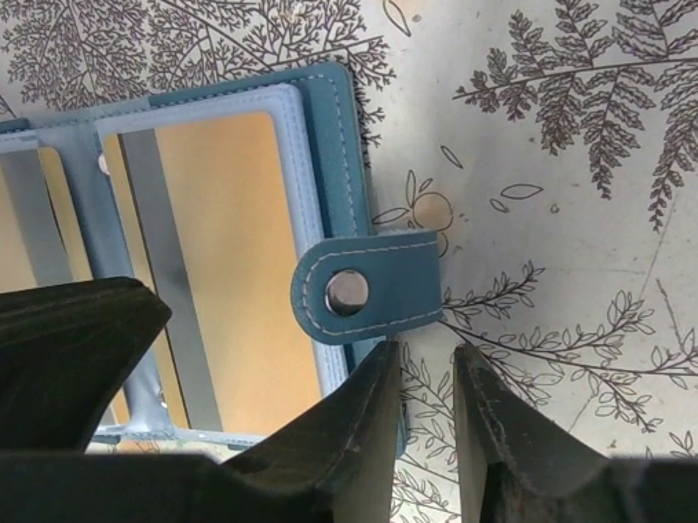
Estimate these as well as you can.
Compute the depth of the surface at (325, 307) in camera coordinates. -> 4.9 inches
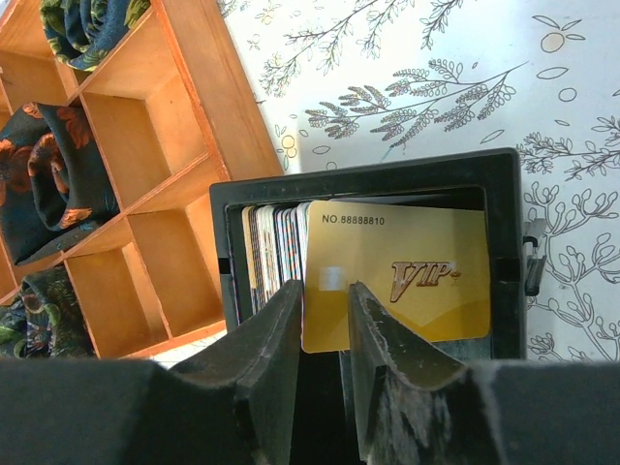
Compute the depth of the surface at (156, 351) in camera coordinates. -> 10.4 inches
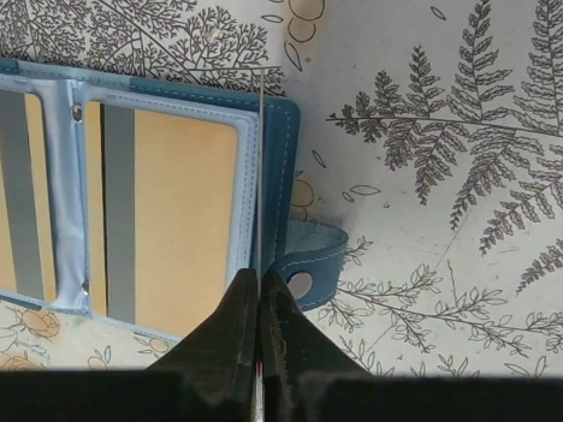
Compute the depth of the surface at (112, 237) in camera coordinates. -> 7.6 inches
